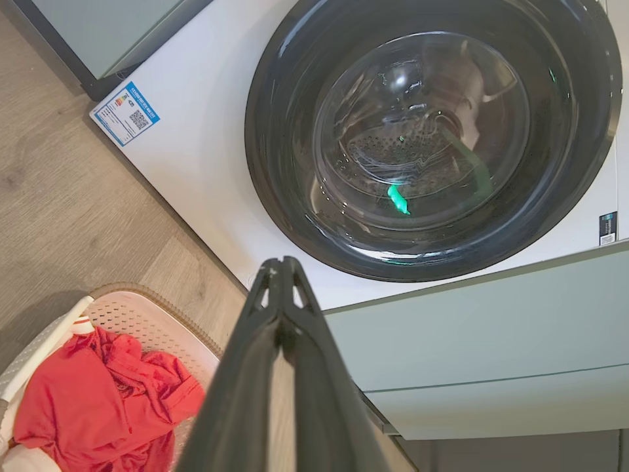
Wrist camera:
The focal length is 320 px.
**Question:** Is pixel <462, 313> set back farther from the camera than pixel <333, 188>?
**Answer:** yep

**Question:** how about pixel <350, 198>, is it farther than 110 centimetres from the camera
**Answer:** nope

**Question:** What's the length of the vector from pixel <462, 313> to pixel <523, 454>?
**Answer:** 89.6 centimetres

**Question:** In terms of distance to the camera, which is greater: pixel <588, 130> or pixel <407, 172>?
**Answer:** pixel <407, 172>

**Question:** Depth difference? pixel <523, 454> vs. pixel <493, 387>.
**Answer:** 27.5 centimetres

